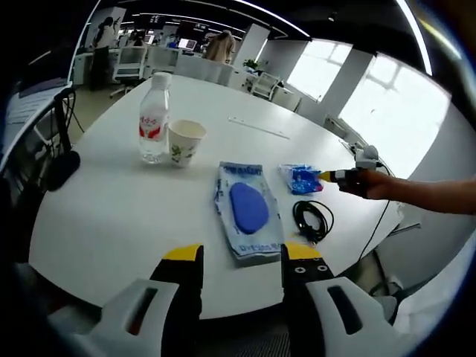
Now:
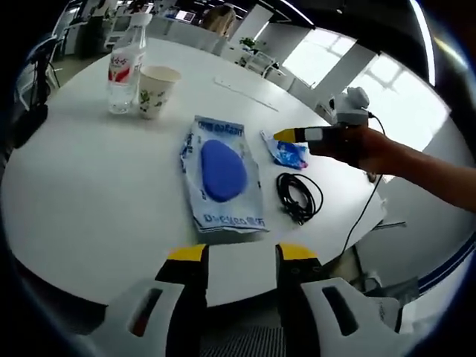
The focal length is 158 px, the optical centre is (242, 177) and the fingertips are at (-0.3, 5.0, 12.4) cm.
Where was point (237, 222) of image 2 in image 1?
[264, 248]
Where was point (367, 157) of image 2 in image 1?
[371, 188]
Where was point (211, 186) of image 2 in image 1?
[241, 222]
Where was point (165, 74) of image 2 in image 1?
[191, 129]
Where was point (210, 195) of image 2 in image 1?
[242, 229]
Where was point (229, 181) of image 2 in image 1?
[255, 216]
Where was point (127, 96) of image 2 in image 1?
[158, 148]
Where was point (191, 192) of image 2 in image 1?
[227, 229]
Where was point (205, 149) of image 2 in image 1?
[233, 191]
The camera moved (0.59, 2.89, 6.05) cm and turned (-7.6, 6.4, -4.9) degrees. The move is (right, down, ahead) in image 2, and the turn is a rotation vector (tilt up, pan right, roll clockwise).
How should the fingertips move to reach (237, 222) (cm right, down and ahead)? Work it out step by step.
Match in image 1: (264, 248)
Lens distortion: small
Without the rotation = (264, 248) rotated by (7.6, -6.4, 4.9) degrees = (241, 224)
Shift in x = 241 - 237 = 4 px, too small to triangulate
Depth ≈ 18.7 cm
Right of the camera ≈ -0.6 cm
Down from the camera ≈ 5.5 cm
From the fingertips = (right, down, depth) - fingertips = (-0.6, 5.5, 18.7) - (-0.3, 5.0, 12.4) = (-0.3, 0.5, 6.3) cm
Between the fingers? no
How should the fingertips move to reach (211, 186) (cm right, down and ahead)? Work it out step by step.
Match in image 1: (241, 222)
Lens distortion: too large to triangulate
Depth ≈ 20.6 cm
Right of the camera ≈ -4.2 cm
Down from the camera ≈ 1.2 cm
From the fingertips = (right, down, depth) - fingertips = (-4.2, 1.2, 20.6) - (-0.3, 5.0, 12.4) = (-3.9, -3.8, 8.2) cm
Between the fingers? no
